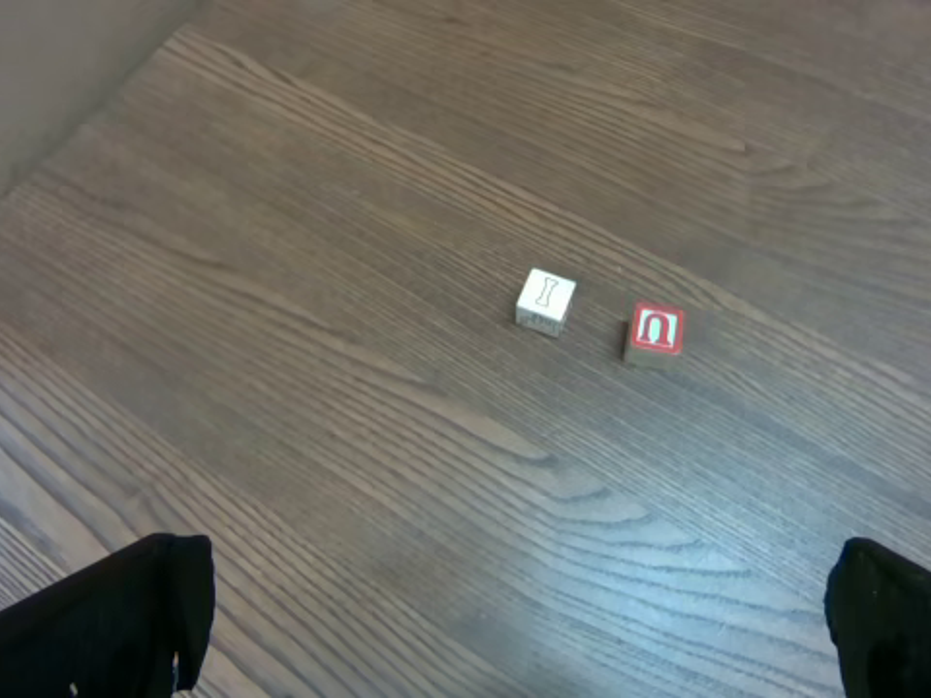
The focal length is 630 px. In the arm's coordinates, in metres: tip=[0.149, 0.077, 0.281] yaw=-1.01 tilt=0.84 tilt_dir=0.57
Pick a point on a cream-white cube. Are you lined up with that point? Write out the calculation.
Cream-white cube: pixel (542, 311)
Spot straight below the gripper: (499, 593)
Error right in the picture ≈ 0.025 m
Error up in the picture ≈ 0.165 m
Picture right, in the arm's axes = (cos(yaw), sin(yaw)) = (cos(-1.01), sin(-1.01)) = (0.532, -0.847)
Picture up, in the arm's axes = (-sin(yaw), cos(yaw)) = (0.847, 0.532)
Move = error right * picture right + error up * picture up = 0.025 * (0.532, -0.847) + 0.165 * (0.847, 0.532) = (0.153, 0.067) m
Goal = tip + move = (0.149, 0.077) + (0.153, 0.067) = (0.302, 0.144) m
Length of the move = sqrt(0.153^2 + 0.067^2) = 0.167 m
Lined up (within 0.02 m)? 0.167 >= 0.02, so no
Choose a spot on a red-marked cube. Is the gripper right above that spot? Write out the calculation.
Red-marked cube: pixel (658, 322)
Spot straight below the gripper: (499, 593)
Error right in the picture ≈ 0.096 m
Error up in the picture ≈ 0.157 m
Picture right, in the arm's axes = (cos(yaw), sin(yaw)) = (cos(-1.01), sin(-1.01)) = (0.532, -0.847)
Picture up, in the arm's axes = (-sin(yaw), cos(yaw)) = (0.847, 0.532)
Move = error right * picture right + error up * picture up = 0.096 * (0.532, -0.847) + 0.157 * (0.847, 0.532) = (0.184, 0.002) m
Goal = tip + move = (0.149, 0.077) + (0.184, 0.002) = (0.333, 0.079) m
Length of the move = sqrt(0.184^2 + 0.002^2) = 0.184 m
Lined up (within 0.02 m)? 0.184 >= 0.02, so no
